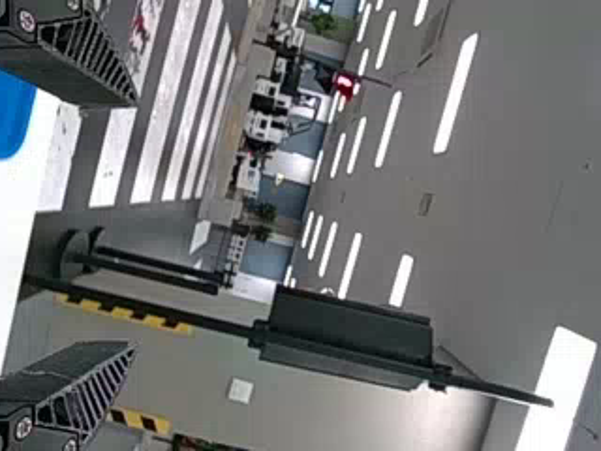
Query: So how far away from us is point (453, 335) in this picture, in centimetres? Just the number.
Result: 317.3
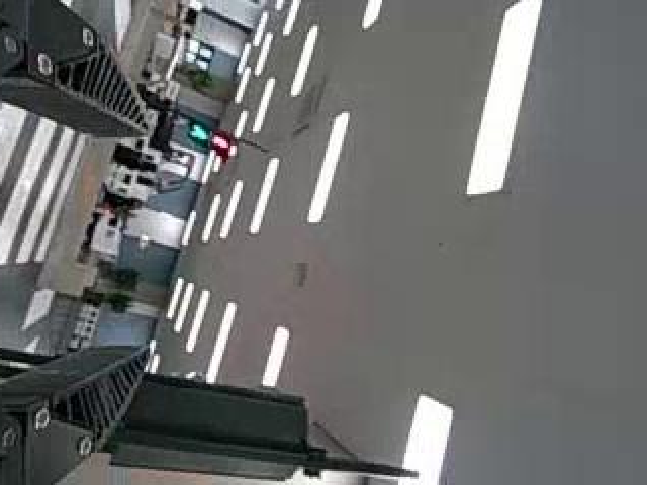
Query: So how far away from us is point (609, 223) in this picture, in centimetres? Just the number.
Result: 178.6
